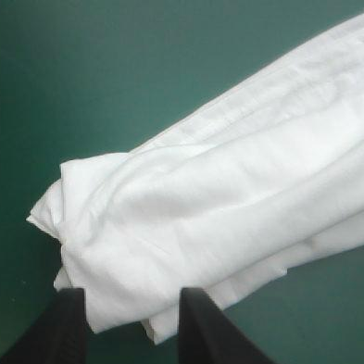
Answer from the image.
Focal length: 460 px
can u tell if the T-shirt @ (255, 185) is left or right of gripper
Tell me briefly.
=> Right.
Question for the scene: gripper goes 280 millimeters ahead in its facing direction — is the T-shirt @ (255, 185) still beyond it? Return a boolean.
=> false
